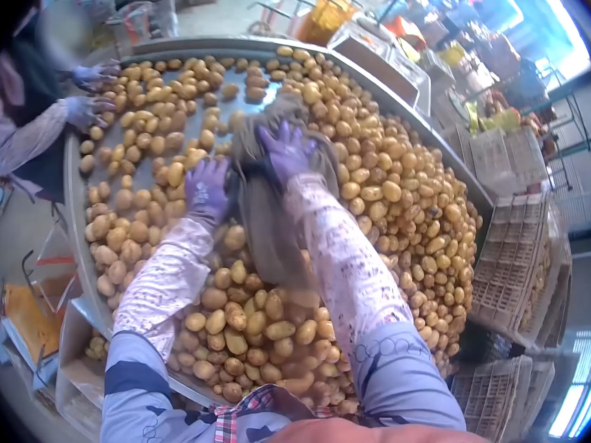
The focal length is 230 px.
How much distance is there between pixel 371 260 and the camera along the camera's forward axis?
267 millimetres

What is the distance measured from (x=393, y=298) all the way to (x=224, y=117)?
0.562 metres

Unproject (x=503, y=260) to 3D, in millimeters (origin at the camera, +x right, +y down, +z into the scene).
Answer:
(710, 129, 518)

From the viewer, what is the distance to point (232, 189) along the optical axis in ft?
1.377

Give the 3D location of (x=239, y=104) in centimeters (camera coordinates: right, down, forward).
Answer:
(-15.3, -32.0, 54.9)

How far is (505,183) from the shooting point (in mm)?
900

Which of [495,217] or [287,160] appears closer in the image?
[287,160]

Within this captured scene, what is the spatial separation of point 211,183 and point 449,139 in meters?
1.523

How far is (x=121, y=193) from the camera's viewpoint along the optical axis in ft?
1.303

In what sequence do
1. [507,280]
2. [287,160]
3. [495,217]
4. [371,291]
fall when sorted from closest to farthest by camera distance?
[371,291], [287,160], [507,280], [495,217]

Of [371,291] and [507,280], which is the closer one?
[371,291]

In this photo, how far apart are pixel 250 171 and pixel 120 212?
332 millimetres

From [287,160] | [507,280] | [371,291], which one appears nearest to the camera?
[371,291]

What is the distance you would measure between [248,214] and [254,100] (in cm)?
34.7

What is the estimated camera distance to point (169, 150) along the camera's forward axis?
477mm

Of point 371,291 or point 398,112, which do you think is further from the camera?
point 398,112

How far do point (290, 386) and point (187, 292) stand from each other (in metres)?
0.261

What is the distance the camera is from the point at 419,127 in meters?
0.634

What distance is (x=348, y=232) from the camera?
292mm

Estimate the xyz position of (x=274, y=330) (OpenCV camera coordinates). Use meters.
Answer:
(-0.036, 0.189, 0.361)

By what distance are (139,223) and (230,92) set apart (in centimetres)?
41.9

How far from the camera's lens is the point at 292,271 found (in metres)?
0.403

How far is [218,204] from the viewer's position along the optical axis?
0.375 meters
